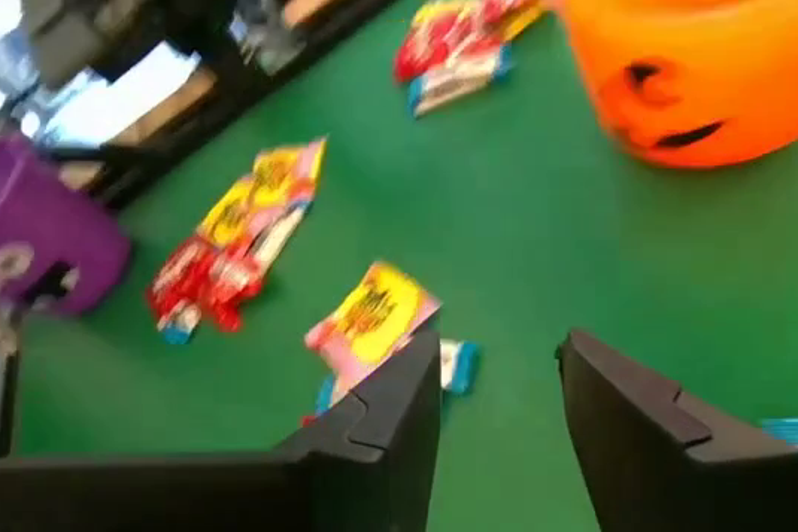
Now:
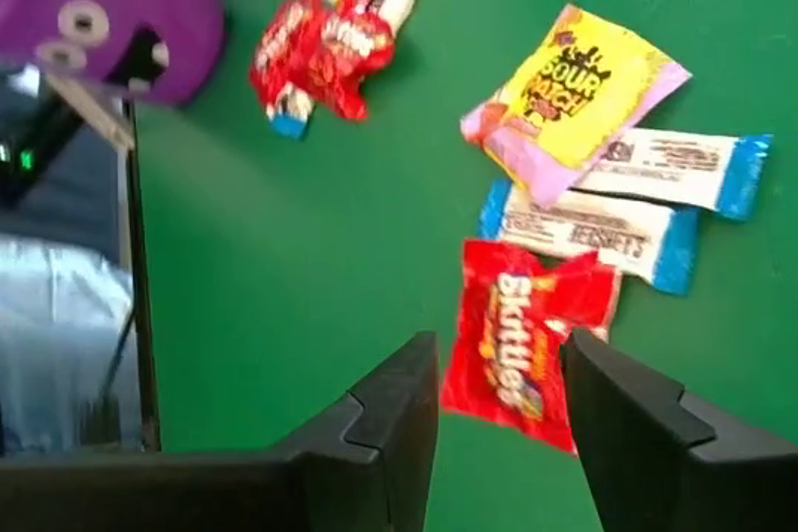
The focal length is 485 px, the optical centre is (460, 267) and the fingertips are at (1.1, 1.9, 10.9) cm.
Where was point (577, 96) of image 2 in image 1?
[376, 319]
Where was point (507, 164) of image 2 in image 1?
[332, 364]
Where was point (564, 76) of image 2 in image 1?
[369, 307]
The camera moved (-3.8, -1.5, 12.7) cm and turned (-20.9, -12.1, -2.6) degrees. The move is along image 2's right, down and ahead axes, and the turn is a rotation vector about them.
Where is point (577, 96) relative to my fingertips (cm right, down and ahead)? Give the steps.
In image 1: (376, 319)
Lens distortion: small
With the camera's turn undone = (376, 319) rotated by (20.9, 12.1, 2.6) degrees = (481, 137)
Parallax in x = 481 − 577 = -96 px
Pixels from centre = 481 − 460 = 21 px
Depth = (focal length × move right − pixels from centre × move ahead) ÷ parallax = (485 × (-3.8) − 21 × 12.7) ÷ (-96) = (-1843 − 266.7) ÷ (-96) = -2109.7 ÷ (-96) = 22.0 cm
Right of the camera = (x − centre x) × depth ÷ focal length = (577 − 460) × 22.0 ÷ 485 = 5.3 cm
Down from the camera = (y − centre y) × depth ÷ focal length = (96 − 267) × 22.0 ÷ 485 = -7.8 cm
From the fingertips = (right, down, depth) − fingertips = (5.3, -7.8, 22.0) − (1.1, 1.9, 10.9) = (4.2, -9.7, 11.1) cm
Is that point where the fingertips would close? no
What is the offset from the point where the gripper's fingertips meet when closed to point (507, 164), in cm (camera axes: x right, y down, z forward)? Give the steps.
In image 1: (332, 364)
Lens distortion: small
With the camera's turn undone = (332, 364) rotated by (20.9, 12.1, 2.6) degrees = (438, 181)
Parallax in x = 438 − 507 = -69 px
Pixels from centre = 438 − 460 = -22 px
Depth = (focal length × move right − pixels from centre × move ahead) ÷ parallax = (485 × (-3.8) − (-22) × 12.7) ÷ (-69) = (-1843 − (-279.4)) ÷ (-69) = -1563.6 ÷ (-69) = 22.7 cm
Right of the camera = (x − centre x) × depth ÷ focal length = (507 − 460) × 22.7 ÷ 485 = 2.2 cm
Down from the camera = (y − centre y) × depth ÷ focal length = (164 − 267) × 22.7 ÷ 485 = -4.8 cm
From the fingertips = (right, down, depth) − fingertips = (2.2, -4.8, 22.7) − (1.1, 1.9, 10.9) = (1.1, -6.7, 11.8) cm
Is that point where the fingertips would close? no
